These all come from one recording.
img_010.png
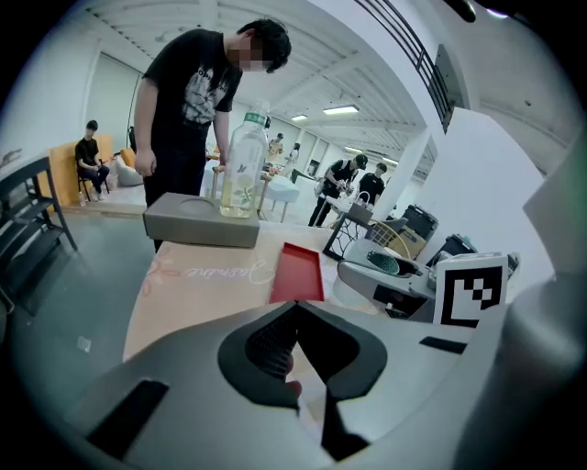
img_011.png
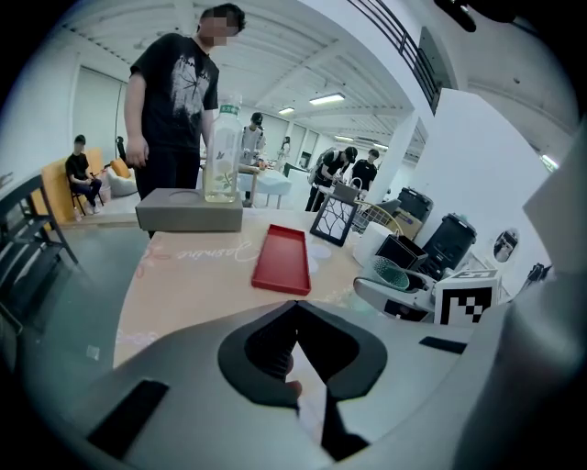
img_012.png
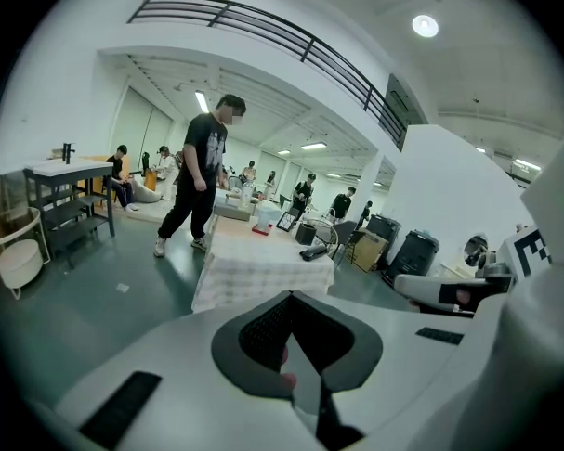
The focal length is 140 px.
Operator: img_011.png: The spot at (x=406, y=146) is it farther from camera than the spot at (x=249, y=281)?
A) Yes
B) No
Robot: A)
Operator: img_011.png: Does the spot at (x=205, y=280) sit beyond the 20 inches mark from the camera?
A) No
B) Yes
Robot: A)
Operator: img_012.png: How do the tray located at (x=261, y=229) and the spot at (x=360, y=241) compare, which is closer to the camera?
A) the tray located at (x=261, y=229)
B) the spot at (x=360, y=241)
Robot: A)
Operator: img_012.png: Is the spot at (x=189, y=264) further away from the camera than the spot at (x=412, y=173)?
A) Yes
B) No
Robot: B)
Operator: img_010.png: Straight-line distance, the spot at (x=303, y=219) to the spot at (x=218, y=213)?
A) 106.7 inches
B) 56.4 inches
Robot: A)
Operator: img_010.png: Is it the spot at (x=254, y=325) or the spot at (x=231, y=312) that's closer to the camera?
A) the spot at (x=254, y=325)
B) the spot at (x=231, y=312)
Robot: A)
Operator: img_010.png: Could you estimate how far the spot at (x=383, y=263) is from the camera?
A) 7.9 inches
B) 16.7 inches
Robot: A)
